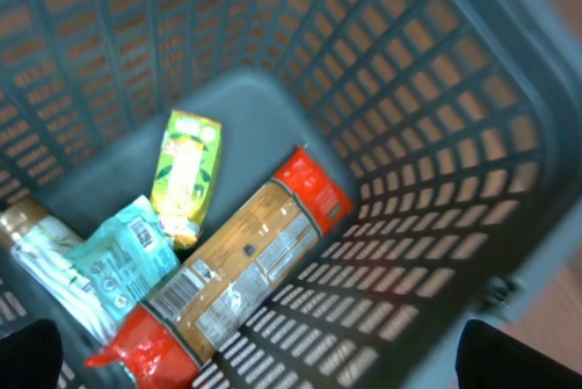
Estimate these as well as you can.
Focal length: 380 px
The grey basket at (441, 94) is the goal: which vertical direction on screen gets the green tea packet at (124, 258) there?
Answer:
up
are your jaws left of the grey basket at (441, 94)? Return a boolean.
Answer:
True
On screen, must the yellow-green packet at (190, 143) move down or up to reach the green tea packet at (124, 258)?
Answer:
down
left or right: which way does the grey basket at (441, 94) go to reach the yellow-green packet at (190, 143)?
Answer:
left
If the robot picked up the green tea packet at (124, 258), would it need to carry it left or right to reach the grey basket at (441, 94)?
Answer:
right
